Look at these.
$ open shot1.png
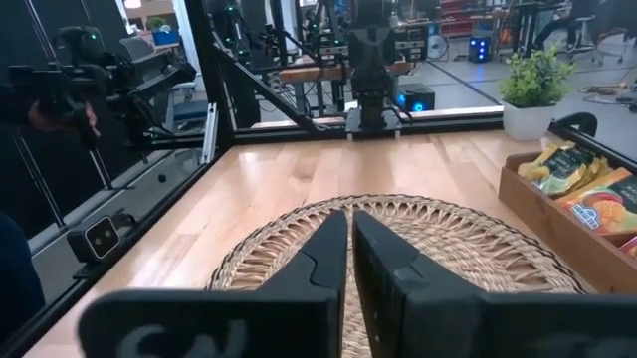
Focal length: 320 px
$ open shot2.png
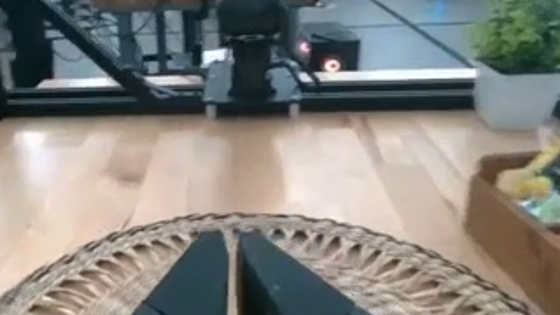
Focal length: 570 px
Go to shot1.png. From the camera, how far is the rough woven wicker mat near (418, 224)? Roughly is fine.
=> 42 cm
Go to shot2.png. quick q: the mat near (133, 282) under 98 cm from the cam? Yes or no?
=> yes
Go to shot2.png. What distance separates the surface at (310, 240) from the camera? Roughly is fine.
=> 47 cm
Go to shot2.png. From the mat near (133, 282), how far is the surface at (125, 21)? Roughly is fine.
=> 174 cm
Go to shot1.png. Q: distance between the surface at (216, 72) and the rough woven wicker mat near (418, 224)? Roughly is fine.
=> 57 cm
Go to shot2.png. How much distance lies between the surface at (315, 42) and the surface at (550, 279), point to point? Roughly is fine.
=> 256 cm
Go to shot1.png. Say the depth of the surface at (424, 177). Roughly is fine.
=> 55 cm
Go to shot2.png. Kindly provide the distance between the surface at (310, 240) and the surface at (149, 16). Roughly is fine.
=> 177 cm
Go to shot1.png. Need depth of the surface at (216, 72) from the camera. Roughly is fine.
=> 74 cm
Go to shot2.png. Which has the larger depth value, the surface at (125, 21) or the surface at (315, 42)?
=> the surface at (315, 42)
